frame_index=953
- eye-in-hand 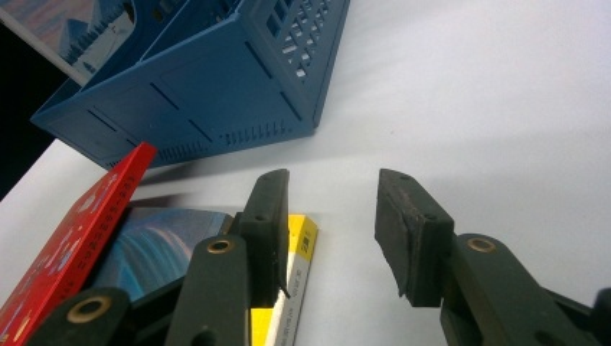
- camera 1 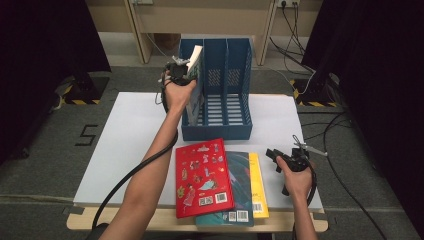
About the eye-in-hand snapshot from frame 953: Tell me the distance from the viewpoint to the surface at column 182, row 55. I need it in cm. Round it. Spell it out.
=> eighteen centimetres
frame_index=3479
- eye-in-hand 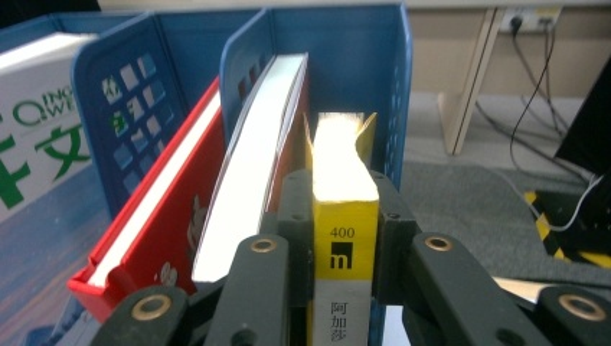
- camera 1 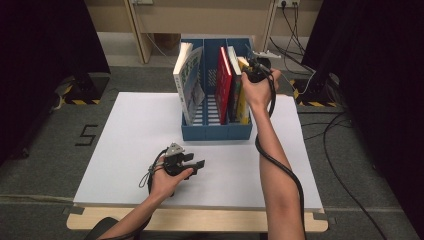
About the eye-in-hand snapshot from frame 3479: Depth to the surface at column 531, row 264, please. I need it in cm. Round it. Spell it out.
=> one hundred seven centimetres
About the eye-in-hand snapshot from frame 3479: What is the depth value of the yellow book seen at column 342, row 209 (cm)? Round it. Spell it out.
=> seven centimetres
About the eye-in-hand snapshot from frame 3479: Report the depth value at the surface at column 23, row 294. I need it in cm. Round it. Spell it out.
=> twenty centimetres
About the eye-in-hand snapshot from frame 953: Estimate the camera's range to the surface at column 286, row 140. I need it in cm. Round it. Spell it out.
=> twenty-two centimetres
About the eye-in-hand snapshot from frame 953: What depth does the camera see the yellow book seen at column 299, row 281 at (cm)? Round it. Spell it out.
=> fifteen centimetres
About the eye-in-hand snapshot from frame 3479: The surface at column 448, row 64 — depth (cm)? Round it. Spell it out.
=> one hundred twenty-nine centimetres
